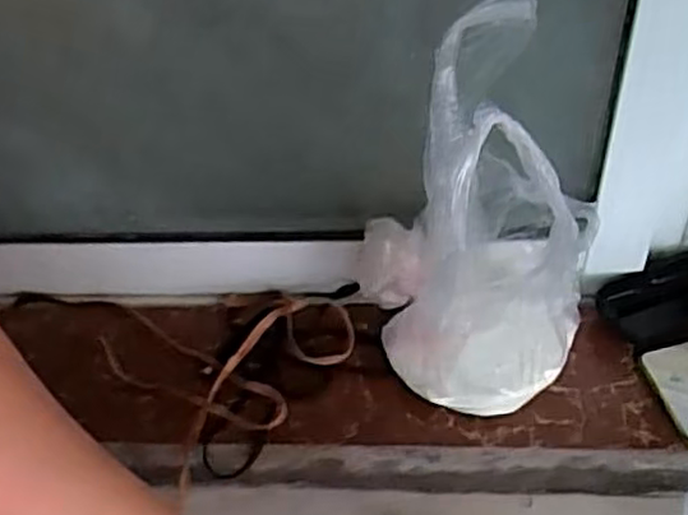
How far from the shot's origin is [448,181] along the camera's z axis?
422mm

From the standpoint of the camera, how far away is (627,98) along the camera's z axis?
1.604 feet

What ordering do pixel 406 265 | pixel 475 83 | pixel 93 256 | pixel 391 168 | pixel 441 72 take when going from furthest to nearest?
pixel 93 256, pixel 391 168, pixel 406 265, pixel 475 83, pixel 441 72

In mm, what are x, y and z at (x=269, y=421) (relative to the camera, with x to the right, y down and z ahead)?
(-51, 114, 561)

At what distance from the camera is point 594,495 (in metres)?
0.55

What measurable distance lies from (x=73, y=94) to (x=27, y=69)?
0.105ft

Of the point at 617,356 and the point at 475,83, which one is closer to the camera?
the point at 475,83

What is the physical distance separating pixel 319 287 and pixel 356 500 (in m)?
0.17

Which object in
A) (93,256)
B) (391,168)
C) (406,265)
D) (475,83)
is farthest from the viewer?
(93,256)

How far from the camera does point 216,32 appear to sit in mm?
480

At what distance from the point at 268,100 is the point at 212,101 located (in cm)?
3.8

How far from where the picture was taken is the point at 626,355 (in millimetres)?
577

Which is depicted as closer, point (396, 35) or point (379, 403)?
point (396, 35)

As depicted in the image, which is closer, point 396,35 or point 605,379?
point 396,35

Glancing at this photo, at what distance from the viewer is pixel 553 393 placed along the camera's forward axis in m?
0.57

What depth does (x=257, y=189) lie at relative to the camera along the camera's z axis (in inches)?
23.61

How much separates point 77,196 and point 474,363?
319mm

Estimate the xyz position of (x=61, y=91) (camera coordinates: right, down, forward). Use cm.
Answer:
(-18.9, -11.2, 53.9)

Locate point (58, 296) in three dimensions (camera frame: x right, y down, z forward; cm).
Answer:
(-23.5, 3.2, 66.4)

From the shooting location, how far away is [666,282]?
0.61 metres

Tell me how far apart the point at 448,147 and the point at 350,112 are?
13.6 centimetres

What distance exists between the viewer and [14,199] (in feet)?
1.98

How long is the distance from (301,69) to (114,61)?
0.399 ft
